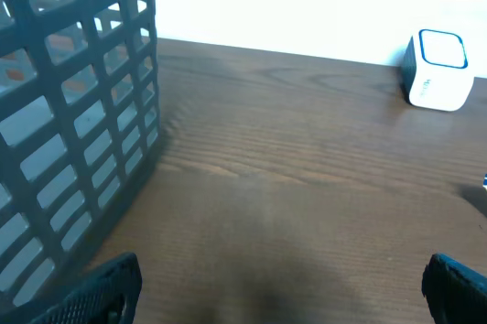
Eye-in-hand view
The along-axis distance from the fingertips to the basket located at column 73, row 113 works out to 87 mm.
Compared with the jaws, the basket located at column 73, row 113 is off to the left.
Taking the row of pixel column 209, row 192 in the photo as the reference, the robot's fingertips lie below it.
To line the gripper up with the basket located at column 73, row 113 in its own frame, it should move 113 mm to the left and 27 mm up.
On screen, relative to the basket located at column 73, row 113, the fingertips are lower.
